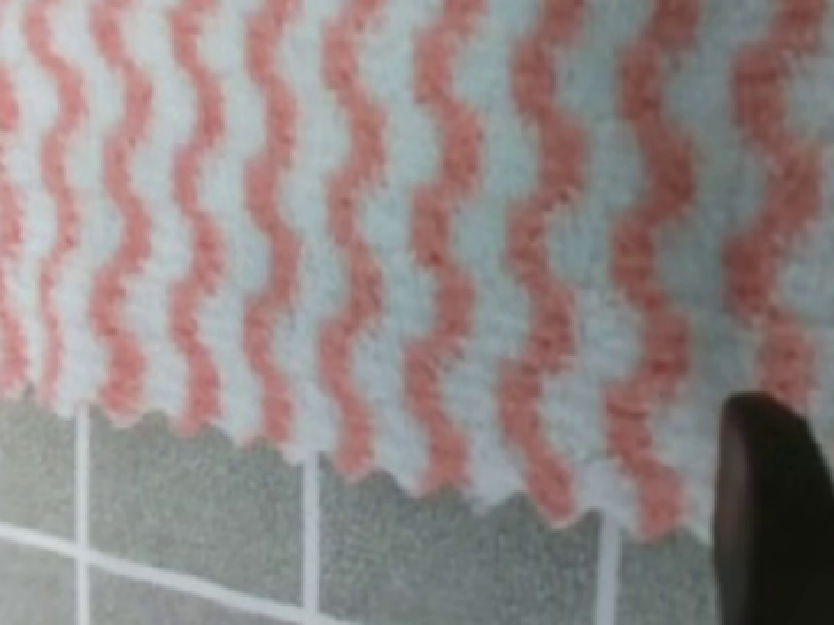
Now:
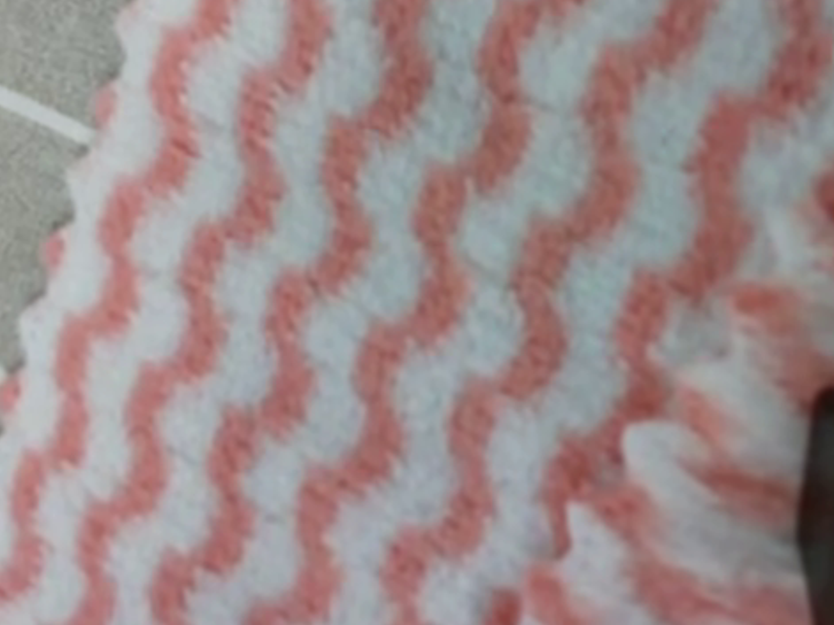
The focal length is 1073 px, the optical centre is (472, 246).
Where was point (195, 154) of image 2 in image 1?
out of view
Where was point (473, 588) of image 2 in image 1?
[155, 27]
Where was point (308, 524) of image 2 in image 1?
[46, 55]
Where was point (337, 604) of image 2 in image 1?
[83, 103]
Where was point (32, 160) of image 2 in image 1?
out of view
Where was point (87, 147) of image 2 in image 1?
out of view
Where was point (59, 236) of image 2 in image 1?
out of view
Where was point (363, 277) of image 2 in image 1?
out of view
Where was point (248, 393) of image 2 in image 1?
out of view
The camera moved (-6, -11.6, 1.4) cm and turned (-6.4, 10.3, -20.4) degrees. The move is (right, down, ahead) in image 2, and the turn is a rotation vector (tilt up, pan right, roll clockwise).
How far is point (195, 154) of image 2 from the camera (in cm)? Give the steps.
Same point in image 1: out of view, so can't triangulate
Depth ≈ 14.7 cm
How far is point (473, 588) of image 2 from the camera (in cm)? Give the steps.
Same point in image 1: (155, 27)
Lens distortion: small
Without the rotation = (155, 27) rotated by (6.4, -10.3, 20.4) degrees = (51, -263)
Disparity in y = -263 − 588 = -851 px
Pixels from centre = -263 − 246 = -509 px
Depth = (focal length × move down − pixels from centre × move ahead) / disparity = (1073 × (-11.6) − (-509) × 1.4) / (-851) = (-12446.8 − (-712.6)) / (-851) = -11734.2 / (-851) = 13.8 cm
